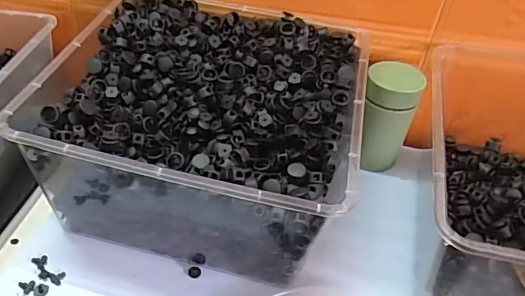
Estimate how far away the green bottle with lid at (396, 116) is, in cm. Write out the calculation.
Endpoints: (394, 61), (385, 171)
True size ≈ 13.0 cm
Size in the image = sqrt((394 - 385)^2 + (171 - 61)^2) = 110 px
Focal length ≈ 470 px
Distance from the camera = focal length * true size / size in the image = 470 * 13.0 / 110 = 55.5 cm
